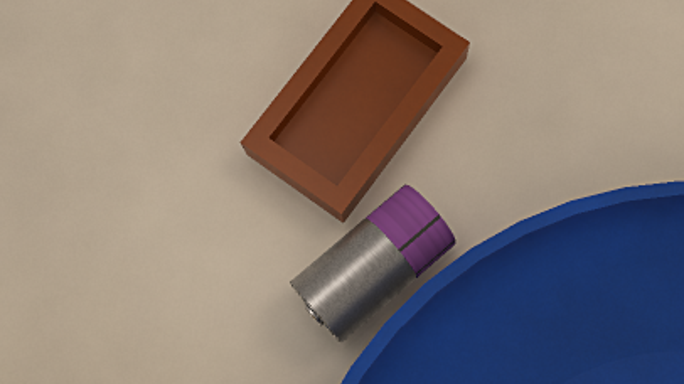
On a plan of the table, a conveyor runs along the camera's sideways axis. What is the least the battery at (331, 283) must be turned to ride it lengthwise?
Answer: 40 deg
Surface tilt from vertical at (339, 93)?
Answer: 90 deg
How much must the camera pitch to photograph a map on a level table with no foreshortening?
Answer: 14 deg
